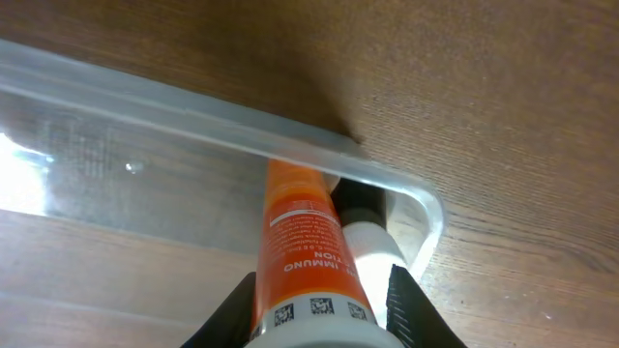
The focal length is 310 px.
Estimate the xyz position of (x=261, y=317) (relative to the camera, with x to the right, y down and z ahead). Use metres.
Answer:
(-0.010, 0.032, 0.069)

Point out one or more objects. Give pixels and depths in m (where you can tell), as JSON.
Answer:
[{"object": "black cap", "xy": [362, 199]}, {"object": "orange tube", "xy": [305, 241], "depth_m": 0.088}]

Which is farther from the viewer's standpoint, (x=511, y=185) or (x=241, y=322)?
(x=511, y=185)

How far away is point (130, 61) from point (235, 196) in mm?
109

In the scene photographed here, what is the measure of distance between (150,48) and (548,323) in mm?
408

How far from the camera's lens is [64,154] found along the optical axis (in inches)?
8.18

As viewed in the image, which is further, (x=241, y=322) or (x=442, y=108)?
(x=442, y=108)

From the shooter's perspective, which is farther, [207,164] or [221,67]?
[207,164]

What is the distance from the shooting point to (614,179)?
24.6cm

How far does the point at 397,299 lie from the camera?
0.245ft

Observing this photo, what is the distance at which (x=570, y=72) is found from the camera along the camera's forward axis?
0.699 feet

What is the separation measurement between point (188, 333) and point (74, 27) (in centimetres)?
24.3

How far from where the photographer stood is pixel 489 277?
0.893 feet

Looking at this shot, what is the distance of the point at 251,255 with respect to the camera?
246 mm

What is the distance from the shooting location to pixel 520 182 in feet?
0.789

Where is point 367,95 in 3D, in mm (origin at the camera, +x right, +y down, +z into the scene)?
(40, -52, 209)

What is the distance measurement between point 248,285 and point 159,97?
0.161 m

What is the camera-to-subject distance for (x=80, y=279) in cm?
24.3
